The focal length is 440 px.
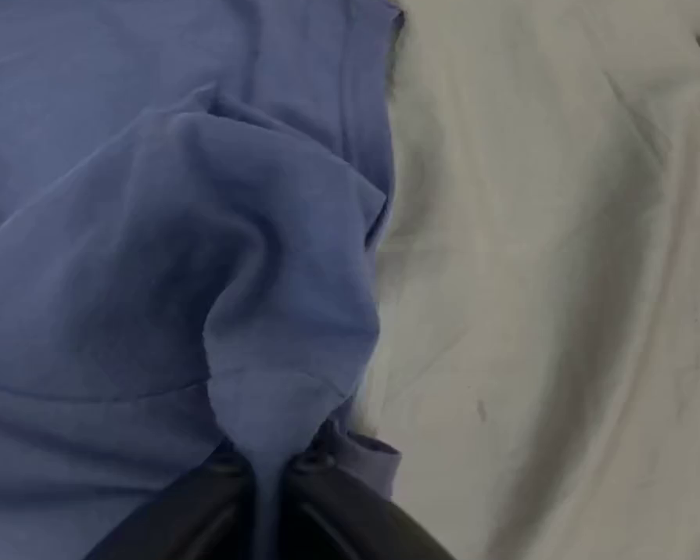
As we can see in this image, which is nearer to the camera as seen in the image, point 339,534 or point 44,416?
point 339,534

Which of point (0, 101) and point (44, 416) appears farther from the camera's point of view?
point (0, 101)

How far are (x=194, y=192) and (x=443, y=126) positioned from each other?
0.328 feet

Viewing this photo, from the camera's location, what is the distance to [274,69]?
166mm

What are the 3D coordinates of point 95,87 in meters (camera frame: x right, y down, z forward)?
(-0.115, -0.089, 0.168)

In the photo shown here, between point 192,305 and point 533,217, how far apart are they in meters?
0.120

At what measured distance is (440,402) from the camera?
0.414 feet

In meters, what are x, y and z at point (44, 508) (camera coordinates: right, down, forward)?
(-0.084, 0.069, 0.096)

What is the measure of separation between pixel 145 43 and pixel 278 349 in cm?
16.8

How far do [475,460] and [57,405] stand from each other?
122 mm

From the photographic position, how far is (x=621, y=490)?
11.5cm

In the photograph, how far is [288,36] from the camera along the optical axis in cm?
17.5

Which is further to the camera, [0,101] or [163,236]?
[0,101]

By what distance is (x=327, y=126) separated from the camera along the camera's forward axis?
0.158 m

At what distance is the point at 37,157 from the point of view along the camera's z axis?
0.153 meters

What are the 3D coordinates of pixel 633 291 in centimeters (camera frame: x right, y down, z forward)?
(10.2, 0.5, 14.0)

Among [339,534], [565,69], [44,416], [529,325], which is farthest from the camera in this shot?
[565,69]

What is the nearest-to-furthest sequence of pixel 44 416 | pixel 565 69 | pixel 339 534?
pixel 339 534, pixel 44 416, pixel 565 69

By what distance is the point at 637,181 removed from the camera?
161mm

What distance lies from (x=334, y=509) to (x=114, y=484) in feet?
0.234

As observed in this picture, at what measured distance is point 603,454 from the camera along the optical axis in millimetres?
119

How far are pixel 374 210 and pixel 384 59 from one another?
75 mm

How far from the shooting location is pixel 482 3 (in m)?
0.208
